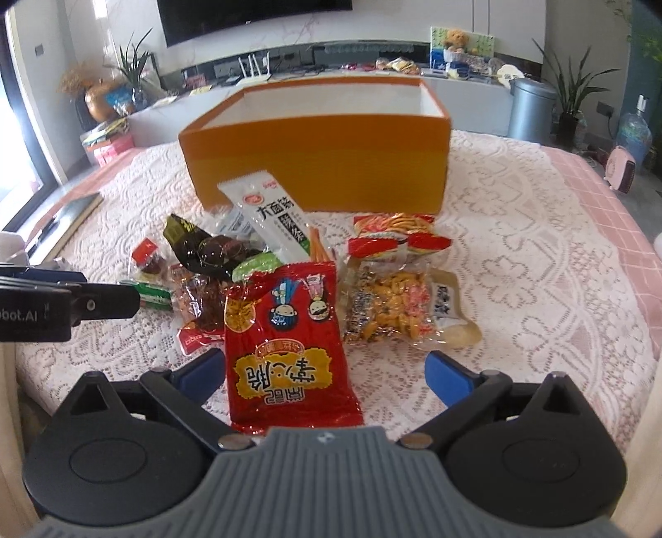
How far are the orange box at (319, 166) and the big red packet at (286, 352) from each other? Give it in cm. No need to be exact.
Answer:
The orange box at (319, 166) and the big red packet at (286, 352) are 20 centimetres apart.
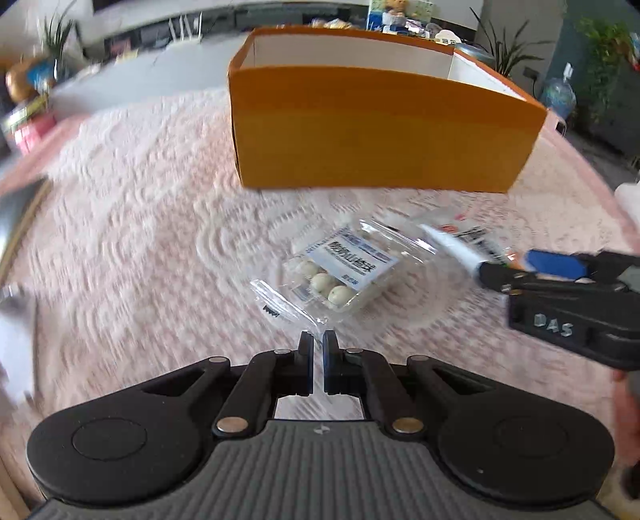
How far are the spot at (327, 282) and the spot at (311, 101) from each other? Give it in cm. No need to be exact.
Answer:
The spot at (327, 282) and the spot at (311, 101) are 13 centimetres apart.
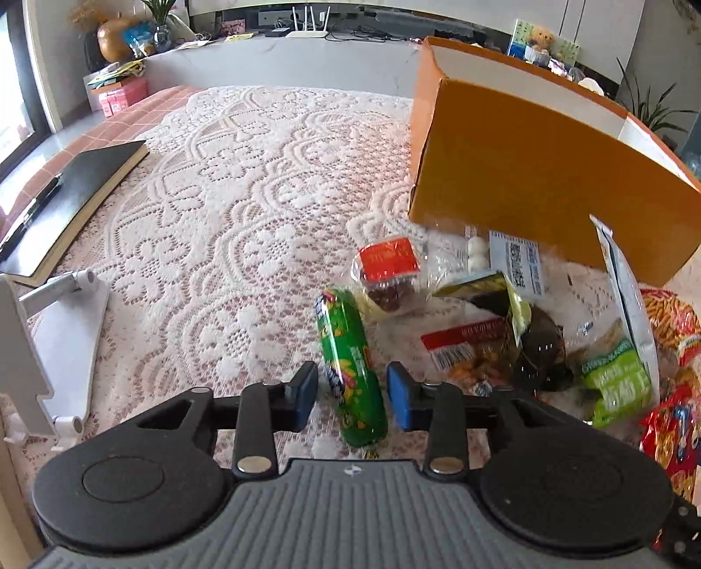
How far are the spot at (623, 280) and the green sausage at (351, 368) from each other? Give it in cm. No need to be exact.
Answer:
The spot at (623, 280) and the green sausage at (351, 368) are 15 centimetres apart.
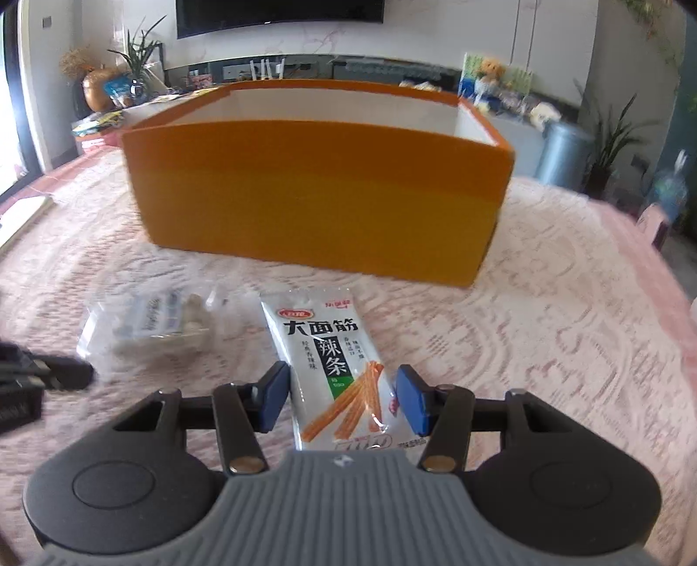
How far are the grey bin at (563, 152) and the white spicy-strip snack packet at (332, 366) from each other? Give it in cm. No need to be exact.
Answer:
The grey bin at (563, 152) and the white spicy-strip snack packet at (332, 366) are 154 centimetres apart.
